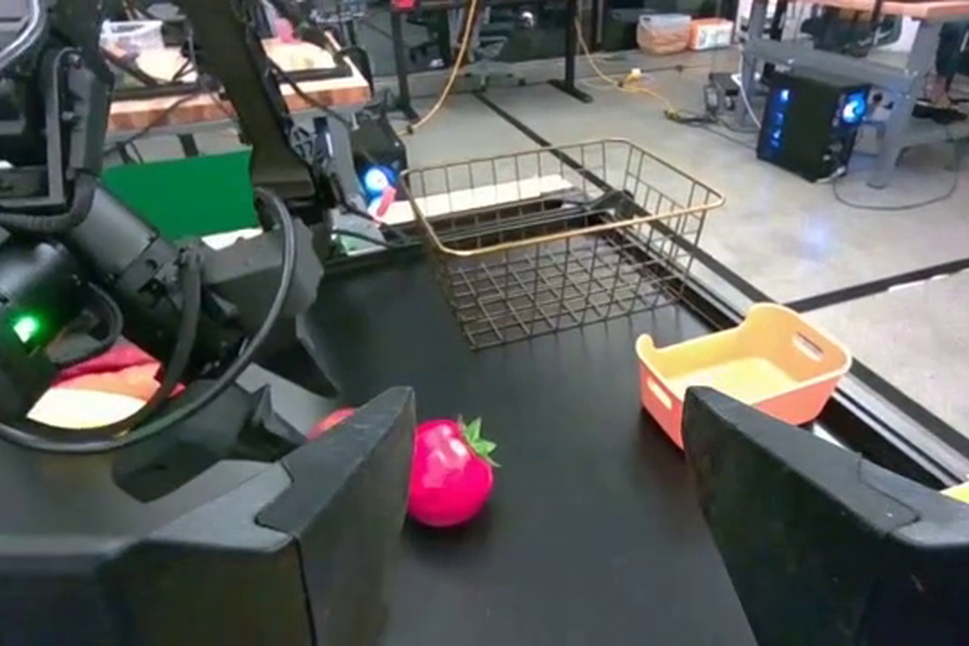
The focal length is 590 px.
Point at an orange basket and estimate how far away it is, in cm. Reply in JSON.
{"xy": [768, 361], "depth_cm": 52.0}
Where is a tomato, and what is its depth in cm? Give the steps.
Position in the image: (453, 474)
Endpoints: (452, 420), (452, 524)
Size in the image = 524 - 420 = 104 px
True size ≈ 6.7 cm
Depth = focal length · true size / size in the image = 590 · 6.7 / 104 = 38.0 cm
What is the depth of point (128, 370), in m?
0.514
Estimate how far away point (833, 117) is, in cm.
276.7
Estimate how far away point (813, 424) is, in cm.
47.2
